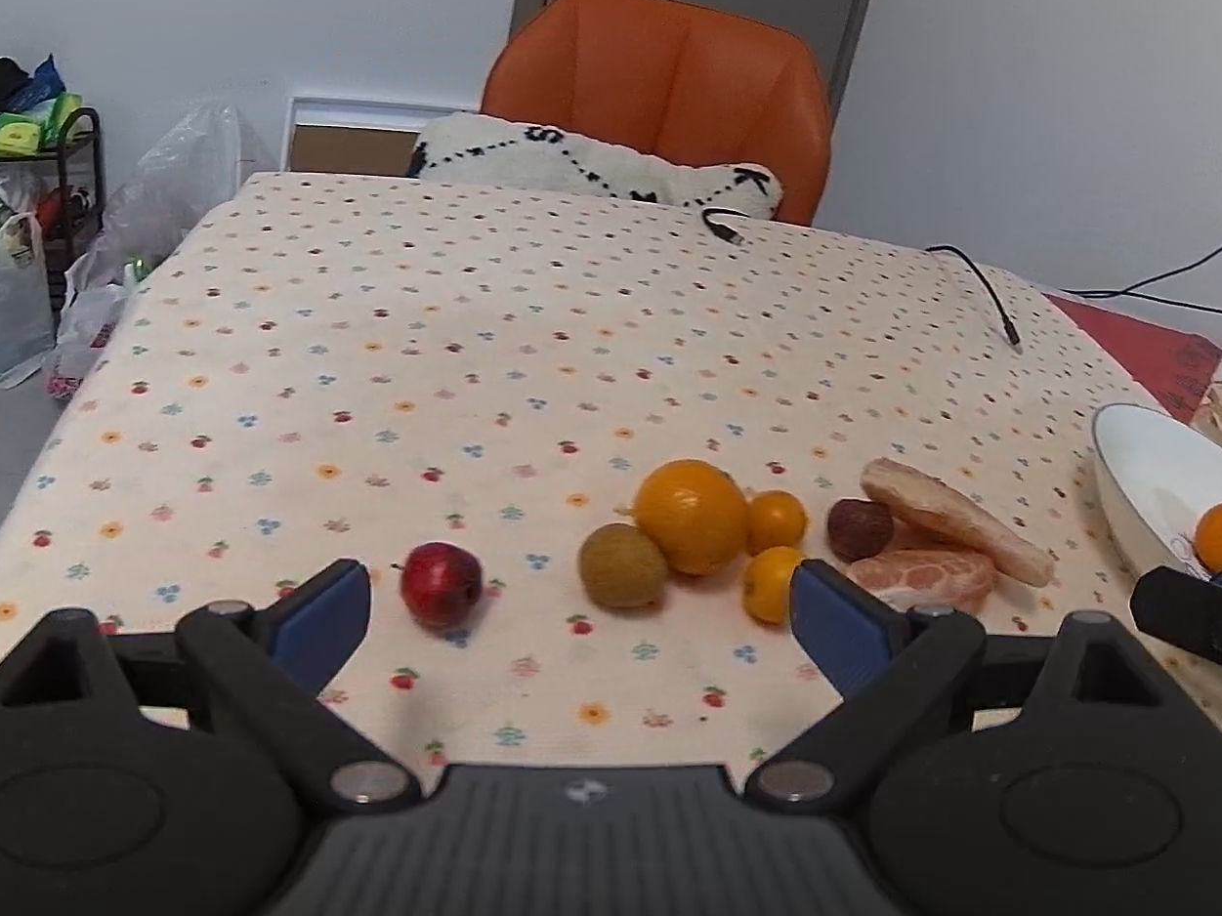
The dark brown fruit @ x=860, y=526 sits 9.9 in from the camera.
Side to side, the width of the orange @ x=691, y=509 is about 1.5 in.
